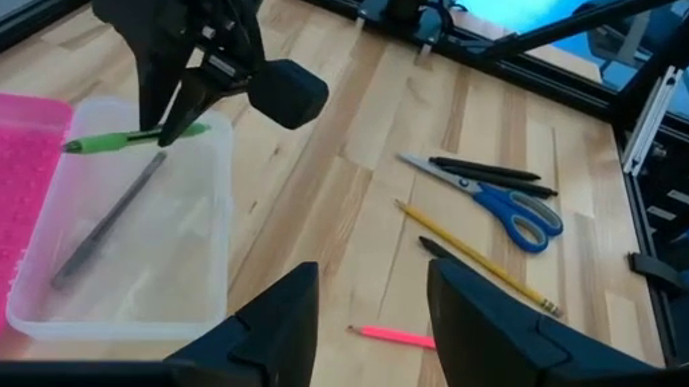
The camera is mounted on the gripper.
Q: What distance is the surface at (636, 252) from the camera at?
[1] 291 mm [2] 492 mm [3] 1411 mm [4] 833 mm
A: 2
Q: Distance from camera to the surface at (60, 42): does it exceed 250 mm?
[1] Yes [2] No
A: 1
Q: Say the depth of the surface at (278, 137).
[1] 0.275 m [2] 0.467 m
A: 2
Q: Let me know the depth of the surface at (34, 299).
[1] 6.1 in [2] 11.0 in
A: 2
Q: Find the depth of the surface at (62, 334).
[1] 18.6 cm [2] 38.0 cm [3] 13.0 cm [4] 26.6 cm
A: 4
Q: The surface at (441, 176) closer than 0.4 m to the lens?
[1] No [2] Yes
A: 1
